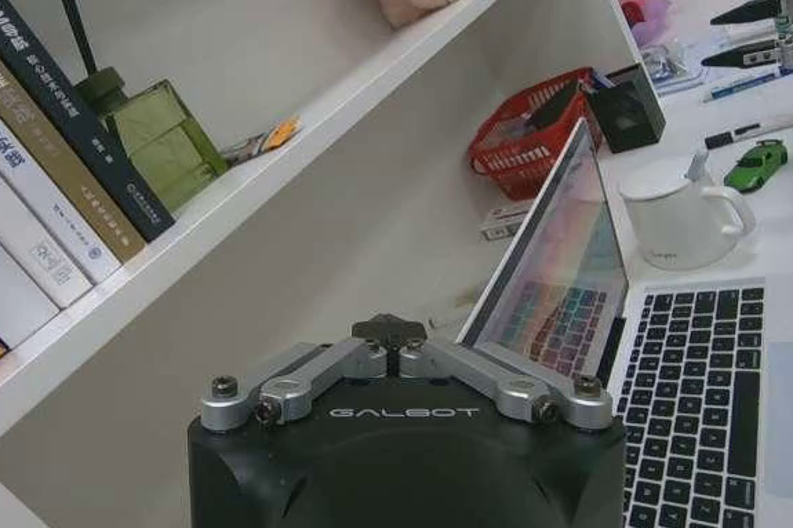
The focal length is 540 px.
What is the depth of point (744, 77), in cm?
84.1
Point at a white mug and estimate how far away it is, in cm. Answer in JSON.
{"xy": [679, 214], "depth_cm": 53.7}
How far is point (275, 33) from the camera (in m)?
0.692
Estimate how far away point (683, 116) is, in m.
0.847
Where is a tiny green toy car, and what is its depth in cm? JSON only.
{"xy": [756, 164], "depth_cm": 62.4}
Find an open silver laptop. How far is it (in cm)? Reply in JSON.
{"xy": [564, 269], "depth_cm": 42.9}
